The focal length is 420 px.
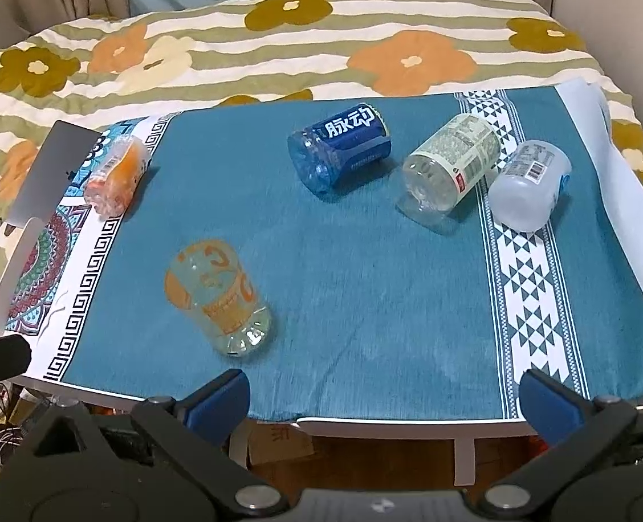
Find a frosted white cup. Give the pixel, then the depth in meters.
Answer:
[530, 185], 0.320 meters

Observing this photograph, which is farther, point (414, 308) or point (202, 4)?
point (202, 4)

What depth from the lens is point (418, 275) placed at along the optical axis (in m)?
0.355

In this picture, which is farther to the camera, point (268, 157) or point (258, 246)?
point (268, 157)

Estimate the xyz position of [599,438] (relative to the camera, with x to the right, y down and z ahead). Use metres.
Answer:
(0.051, 0.034, 0.062)

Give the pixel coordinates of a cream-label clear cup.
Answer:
(451, 167)

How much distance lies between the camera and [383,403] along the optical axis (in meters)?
0.297

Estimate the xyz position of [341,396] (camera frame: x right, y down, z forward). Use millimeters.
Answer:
(13, 100, 306)

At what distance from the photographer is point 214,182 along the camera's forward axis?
1.520 feet

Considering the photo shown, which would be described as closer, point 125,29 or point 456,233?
point 456,233

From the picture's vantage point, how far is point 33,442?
6.8cm

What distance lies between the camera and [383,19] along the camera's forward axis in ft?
3.217

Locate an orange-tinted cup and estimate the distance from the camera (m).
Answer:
(116, 180), 0.428 m

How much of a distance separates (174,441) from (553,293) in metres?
0.335

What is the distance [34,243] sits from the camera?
44.5 centimetres

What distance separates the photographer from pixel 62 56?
1.147m

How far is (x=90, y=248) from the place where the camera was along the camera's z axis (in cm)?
44.1

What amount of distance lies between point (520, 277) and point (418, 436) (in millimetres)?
160

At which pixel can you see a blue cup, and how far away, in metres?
(340, 148), 0.383 metres

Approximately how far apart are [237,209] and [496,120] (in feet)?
1.027

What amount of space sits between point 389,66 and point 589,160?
58.6 centimetres
